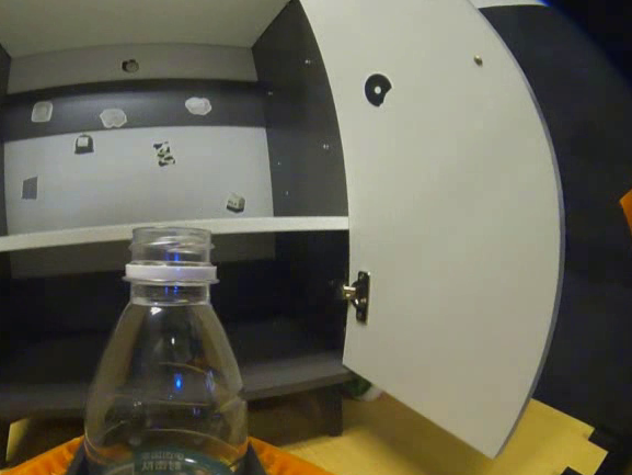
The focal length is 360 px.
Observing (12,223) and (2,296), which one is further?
(12,223)

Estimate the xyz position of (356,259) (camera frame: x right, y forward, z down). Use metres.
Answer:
(0.048, 0.410, 0.027)

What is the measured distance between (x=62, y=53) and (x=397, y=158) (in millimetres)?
622

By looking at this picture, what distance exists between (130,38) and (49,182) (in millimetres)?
369

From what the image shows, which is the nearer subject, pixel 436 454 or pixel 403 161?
pixel 403 161

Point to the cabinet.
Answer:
(135, 12)

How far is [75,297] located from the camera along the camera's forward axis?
1.455 ft

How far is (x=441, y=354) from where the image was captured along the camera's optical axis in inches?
11.54

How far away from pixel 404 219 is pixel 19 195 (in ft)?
1.911

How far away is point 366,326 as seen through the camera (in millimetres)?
389

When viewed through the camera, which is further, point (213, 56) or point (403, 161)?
point (213, 56)

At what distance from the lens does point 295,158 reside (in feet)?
1.885

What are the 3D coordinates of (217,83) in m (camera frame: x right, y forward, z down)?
(-0.158, 0.617, -0.348)

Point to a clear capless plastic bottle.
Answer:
(165, 407)

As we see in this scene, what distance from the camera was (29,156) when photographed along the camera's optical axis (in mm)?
438

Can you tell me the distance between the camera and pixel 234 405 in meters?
0.098

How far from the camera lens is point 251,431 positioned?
0.410 metres

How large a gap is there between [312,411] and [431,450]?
203mm

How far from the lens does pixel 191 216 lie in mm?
591
